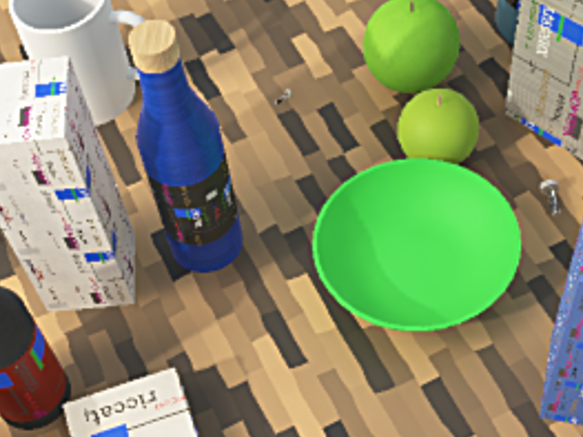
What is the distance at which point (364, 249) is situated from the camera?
0.851 meters

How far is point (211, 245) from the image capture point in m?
0.827

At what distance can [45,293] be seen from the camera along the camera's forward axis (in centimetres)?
82.4

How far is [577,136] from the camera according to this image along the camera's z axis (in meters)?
0.873

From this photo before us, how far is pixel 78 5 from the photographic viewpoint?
3.095 feet

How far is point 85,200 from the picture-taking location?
730 mm

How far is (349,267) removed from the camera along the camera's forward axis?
2.747ft
